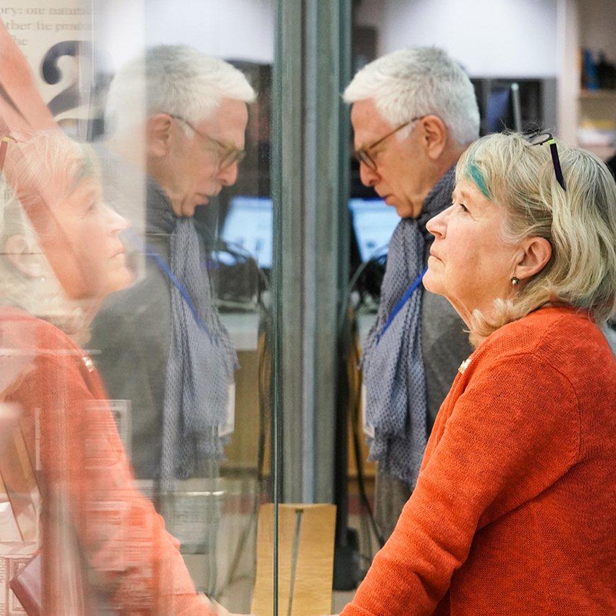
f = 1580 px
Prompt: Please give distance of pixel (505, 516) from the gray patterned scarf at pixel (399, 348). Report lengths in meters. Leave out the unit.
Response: 1.14

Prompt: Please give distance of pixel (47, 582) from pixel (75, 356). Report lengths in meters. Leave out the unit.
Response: 0.22

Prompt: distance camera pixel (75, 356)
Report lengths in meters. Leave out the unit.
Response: 1.48

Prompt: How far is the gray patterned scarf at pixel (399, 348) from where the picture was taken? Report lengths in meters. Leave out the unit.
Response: 3.38

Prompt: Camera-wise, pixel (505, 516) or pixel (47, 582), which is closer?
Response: pixel (47, 582)

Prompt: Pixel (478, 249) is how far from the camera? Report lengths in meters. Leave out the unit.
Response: 2.39

